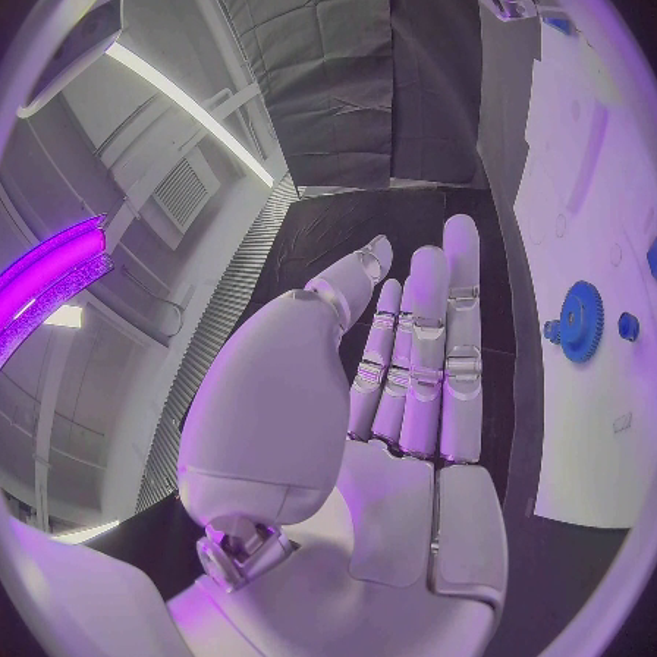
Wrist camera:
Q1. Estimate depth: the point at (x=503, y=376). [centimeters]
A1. The depth is 55.8 centimeters.

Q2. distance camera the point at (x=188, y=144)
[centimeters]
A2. Around 117.5 centimeters.

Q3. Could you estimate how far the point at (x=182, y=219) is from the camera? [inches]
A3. About 55.5 inches.

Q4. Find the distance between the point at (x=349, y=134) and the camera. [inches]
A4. I'd say 34.3 inches.

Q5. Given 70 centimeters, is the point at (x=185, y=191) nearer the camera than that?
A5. no

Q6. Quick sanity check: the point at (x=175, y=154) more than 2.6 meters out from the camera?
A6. no

